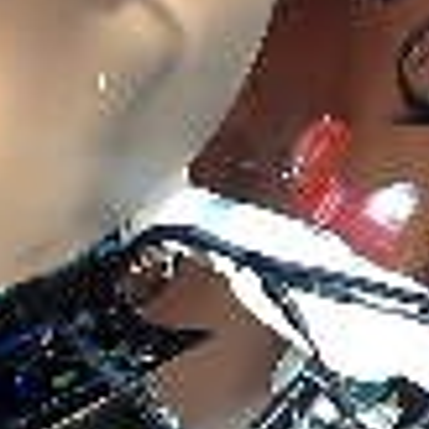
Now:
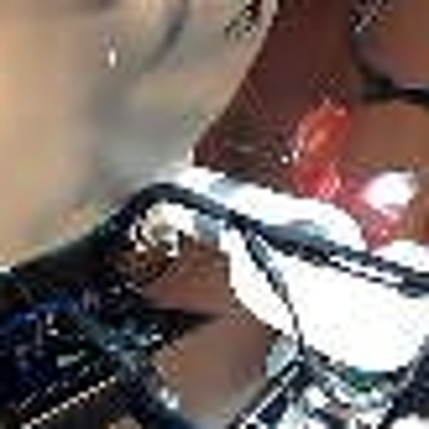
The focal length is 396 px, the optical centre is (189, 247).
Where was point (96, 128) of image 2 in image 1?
[94, 153]
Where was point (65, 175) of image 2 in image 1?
[63, 199]
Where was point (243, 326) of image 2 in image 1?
[245, 343]
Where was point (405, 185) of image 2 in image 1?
[407, 196]
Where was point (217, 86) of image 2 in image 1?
[214, 105]
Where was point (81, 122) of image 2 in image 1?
[78, 144]
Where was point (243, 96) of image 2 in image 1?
[242, 103]
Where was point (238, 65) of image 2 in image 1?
[235, 84]
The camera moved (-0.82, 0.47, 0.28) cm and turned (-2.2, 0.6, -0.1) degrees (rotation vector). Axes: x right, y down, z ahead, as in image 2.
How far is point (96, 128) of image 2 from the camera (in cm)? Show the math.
In image 1: (94, 153)
Lens distortion: too large to triangulate
Depth by eye ≈ 40.9 cm
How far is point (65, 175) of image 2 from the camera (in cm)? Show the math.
In image 1: (63, 199)
Lens distortion: too large to triangulate
Depth by eye ≈ 40.4 cm
